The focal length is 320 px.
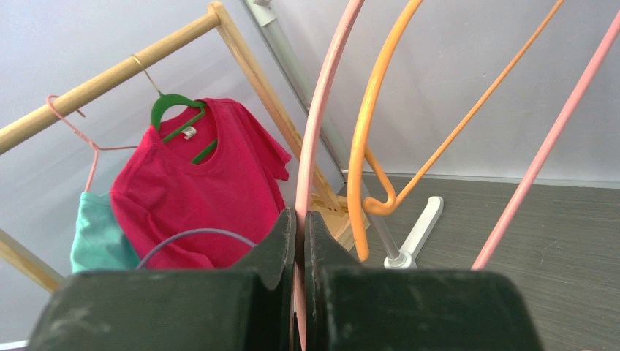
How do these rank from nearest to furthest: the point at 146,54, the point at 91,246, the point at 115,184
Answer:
1. the point at 91,246
2. the point at 115,184
3. the point at 146,54

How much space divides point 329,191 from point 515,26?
50.2 centimetres

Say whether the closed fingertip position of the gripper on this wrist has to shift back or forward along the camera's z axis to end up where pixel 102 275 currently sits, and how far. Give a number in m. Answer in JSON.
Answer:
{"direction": "back", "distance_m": 0.115}

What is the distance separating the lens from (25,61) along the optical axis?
1.812ft

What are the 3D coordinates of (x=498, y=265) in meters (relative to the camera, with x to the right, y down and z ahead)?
(0.324, 0.146, 0.529)

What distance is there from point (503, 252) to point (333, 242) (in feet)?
1.841

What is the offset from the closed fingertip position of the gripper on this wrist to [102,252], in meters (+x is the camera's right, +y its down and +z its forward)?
(-0.265, 0.078, 0.263)

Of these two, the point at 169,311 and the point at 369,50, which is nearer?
the point at 169,311

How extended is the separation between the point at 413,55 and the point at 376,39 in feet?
0.290

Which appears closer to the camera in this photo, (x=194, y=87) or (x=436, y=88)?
(x=436, y=88)

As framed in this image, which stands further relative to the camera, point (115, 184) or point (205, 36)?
point (205, 36)

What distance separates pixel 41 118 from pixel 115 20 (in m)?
0.280

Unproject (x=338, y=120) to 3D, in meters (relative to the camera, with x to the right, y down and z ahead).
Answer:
(0.093, -0.172, 0.919)

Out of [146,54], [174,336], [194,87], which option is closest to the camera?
[174,336]

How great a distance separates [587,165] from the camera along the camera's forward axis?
1.854 feet

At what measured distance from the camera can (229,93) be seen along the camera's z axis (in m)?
0.800

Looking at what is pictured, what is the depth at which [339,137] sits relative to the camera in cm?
96.0

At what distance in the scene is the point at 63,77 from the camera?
58.7 cm

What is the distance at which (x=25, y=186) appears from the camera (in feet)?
1.848

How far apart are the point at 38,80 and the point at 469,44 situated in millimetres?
779

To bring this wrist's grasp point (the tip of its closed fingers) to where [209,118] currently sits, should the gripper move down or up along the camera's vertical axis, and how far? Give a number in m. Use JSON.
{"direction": "up", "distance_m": 0.144}

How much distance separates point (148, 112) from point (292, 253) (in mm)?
698

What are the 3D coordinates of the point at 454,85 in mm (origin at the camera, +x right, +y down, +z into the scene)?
(298, -188, 633)

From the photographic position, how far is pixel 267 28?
406 mm

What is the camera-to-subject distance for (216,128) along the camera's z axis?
2.170ft

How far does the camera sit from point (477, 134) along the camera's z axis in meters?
0.671

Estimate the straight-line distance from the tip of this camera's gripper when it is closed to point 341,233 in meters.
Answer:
0.594
